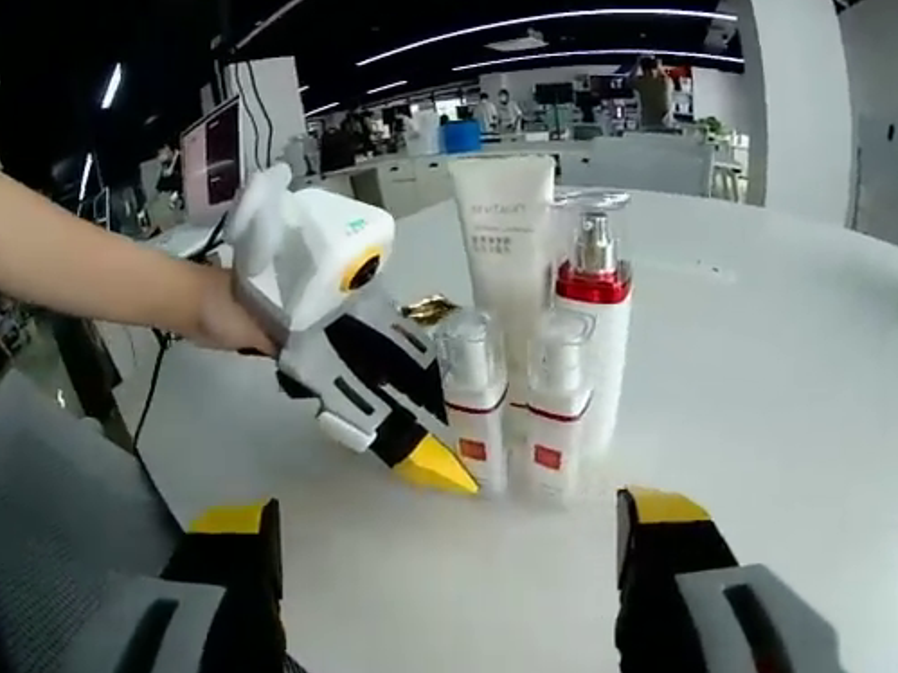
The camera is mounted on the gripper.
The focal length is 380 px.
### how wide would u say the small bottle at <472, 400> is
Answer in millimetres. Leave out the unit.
29

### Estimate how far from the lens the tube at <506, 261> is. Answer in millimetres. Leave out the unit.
201

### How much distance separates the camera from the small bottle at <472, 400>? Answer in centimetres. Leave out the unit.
17.5

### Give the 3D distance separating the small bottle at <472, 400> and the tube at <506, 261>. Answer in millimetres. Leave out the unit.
77

